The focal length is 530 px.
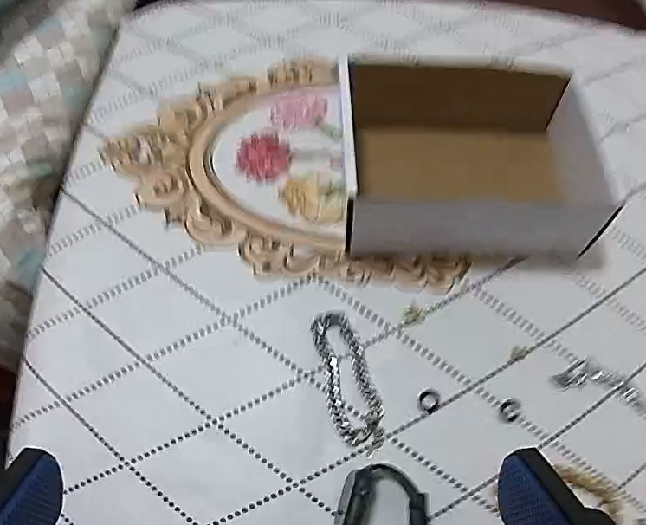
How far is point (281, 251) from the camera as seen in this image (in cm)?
36.7

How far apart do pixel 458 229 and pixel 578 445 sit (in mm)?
164

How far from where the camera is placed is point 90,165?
0.403m

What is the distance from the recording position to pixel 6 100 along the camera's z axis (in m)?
0.402

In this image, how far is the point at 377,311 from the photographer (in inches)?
13.66

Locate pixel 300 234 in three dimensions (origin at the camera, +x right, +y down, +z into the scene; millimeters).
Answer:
(-16, -20, 372)

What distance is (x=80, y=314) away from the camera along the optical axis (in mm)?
345

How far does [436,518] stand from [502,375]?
0.101 metres

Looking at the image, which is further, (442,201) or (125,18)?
(125,18)

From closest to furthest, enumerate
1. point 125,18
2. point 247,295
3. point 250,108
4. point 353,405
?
point 353,405, point 247,295, point 250,108, point 125,18

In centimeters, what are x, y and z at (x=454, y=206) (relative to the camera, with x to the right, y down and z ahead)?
(8.0, -3.4, 31.5)

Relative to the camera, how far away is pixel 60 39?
1.488ft

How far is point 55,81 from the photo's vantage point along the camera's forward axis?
1.437 feet

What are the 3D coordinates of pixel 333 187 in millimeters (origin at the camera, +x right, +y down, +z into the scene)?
(8, -55, 390)

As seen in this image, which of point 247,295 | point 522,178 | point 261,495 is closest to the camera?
point 261,495

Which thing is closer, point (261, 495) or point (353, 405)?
point (261, 495)

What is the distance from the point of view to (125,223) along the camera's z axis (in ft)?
1.238

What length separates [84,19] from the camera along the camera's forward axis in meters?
0.478

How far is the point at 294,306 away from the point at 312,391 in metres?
0.058

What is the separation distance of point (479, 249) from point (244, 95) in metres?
0.230

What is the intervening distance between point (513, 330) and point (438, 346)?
0.055m

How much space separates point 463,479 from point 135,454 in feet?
0.674

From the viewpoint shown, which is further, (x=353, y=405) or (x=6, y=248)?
(x=6, y=248)
